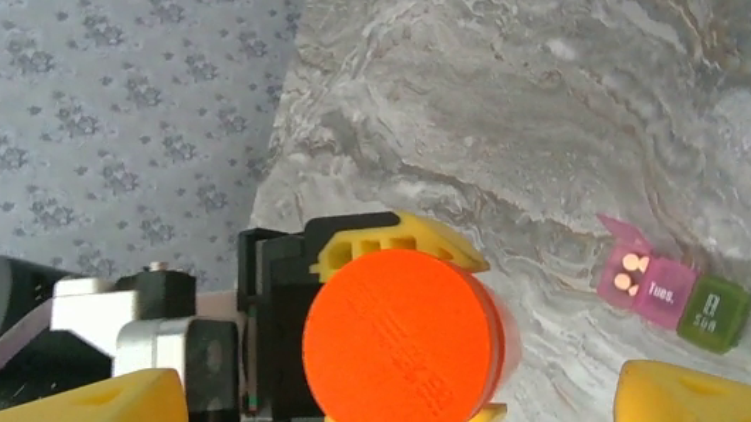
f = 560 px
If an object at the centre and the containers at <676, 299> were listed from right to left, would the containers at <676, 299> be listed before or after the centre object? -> before
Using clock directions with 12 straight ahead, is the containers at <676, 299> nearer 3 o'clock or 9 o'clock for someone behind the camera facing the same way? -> 3 o'clock
